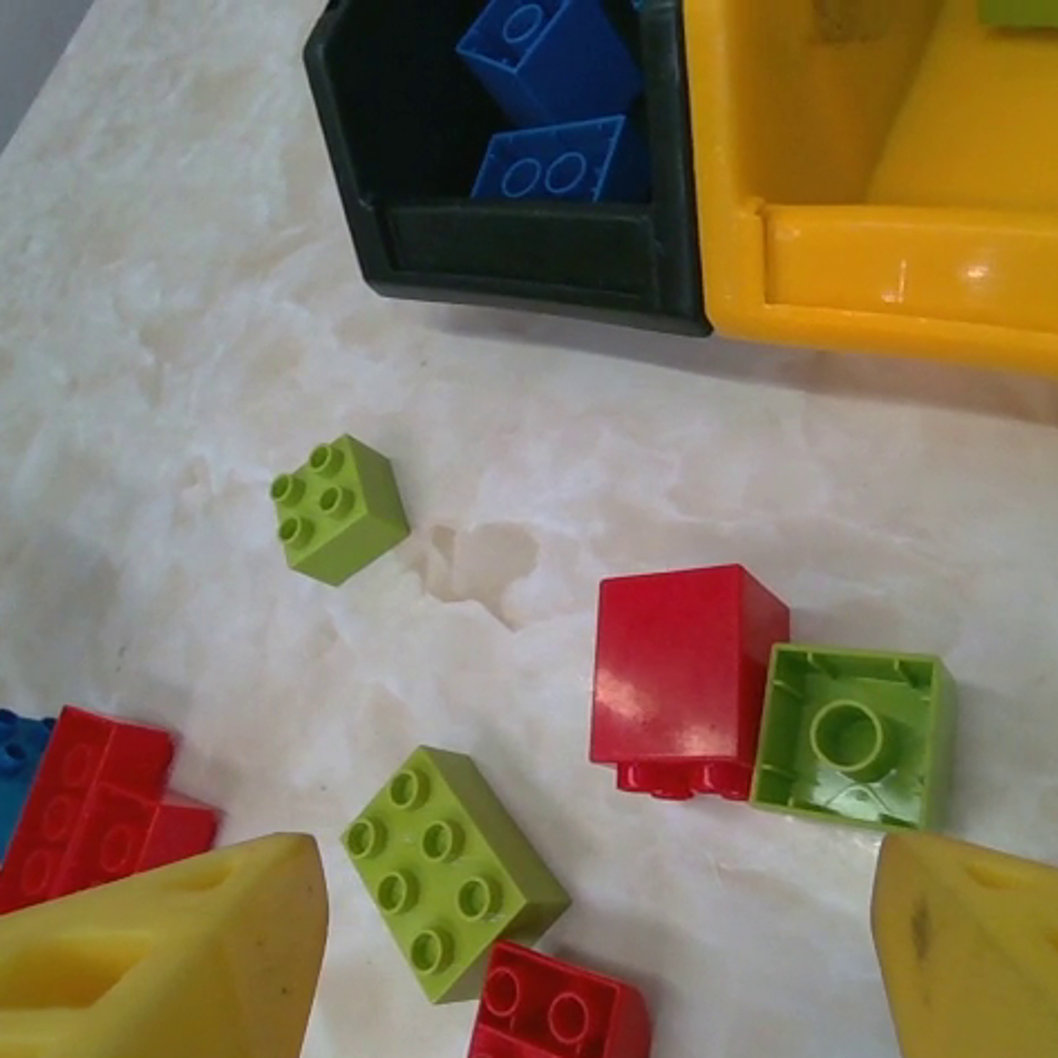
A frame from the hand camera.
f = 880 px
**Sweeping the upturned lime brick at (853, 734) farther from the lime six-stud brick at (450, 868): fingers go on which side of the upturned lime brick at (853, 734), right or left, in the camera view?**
Left

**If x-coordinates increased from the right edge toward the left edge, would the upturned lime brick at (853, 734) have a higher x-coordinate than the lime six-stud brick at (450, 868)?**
No

